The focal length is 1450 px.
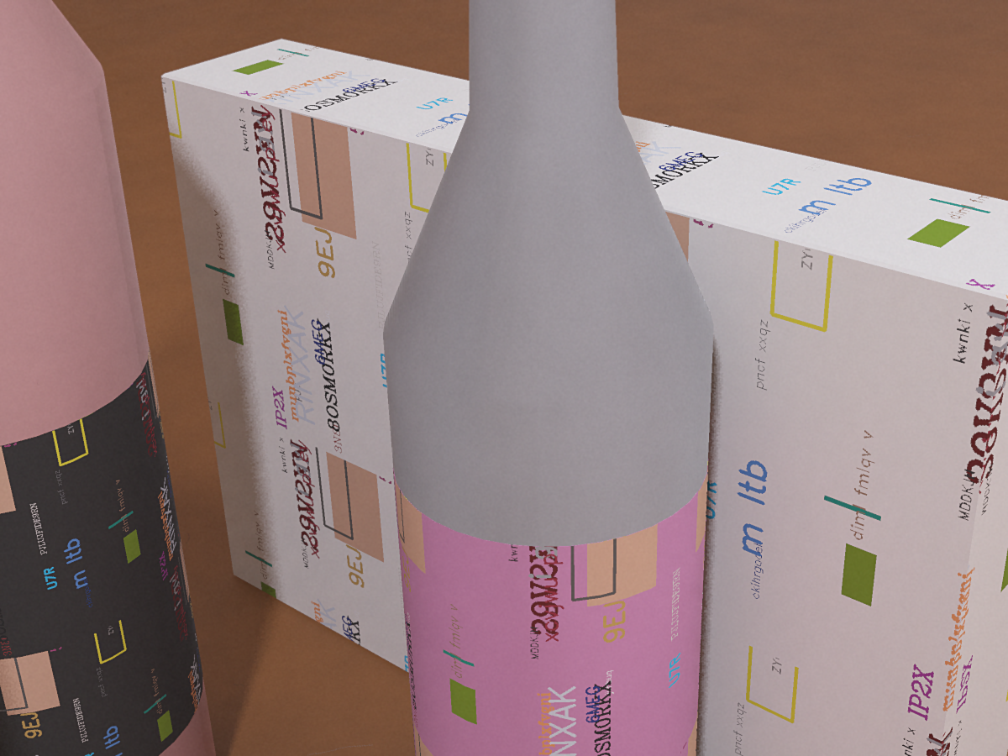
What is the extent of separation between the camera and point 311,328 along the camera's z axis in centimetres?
47.1

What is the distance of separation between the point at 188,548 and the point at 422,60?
2.304ft

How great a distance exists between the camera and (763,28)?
1255 mm

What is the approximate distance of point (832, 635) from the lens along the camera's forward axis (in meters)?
0.374

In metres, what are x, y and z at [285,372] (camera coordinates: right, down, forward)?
(-0.074, -0.002, 0.491)

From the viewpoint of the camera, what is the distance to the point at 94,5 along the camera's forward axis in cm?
140.3

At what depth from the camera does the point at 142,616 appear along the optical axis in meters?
0.401

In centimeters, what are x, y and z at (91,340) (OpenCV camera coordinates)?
(-10.3, -0.9, 36.1)

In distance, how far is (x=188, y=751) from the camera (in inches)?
17.15

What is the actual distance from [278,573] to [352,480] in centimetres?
7.5

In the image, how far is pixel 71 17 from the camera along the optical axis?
136.4 centimetres

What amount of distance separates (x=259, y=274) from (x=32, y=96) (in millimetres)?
153

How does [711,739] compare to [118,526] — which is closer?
[118,526]

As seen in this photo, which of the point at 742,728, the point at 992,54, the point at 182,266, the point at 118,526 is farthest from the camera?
the point at 992,54

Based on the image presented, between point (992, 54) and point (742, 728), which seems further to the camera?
point (992, 54)

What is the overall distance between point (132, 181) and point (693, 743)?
0.696 m

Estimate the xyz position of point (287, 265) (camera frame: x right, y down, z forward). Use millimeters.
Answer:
(-70, -36, 467)

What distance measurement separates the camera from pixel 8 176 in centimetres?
32.9

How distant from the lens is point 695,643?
14.13 inches

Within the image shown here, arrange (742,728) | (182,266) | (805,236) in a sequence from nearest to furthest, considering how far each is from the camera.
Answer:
1. (805,236)
2. (742,728)
3. (182,266)

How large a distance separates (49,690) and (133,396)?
0.083 meters

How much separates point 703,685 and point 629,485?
0.398 ft
